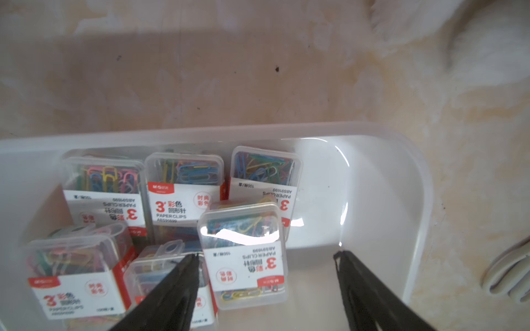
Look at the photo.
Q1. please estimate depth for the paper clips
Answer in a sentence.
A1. It's 13 cm away.

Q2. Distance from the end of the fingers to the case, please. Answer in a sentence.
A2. The gap is 3 cm.

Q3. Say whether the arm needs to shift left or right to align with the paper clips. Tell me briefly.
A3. My answer: left.

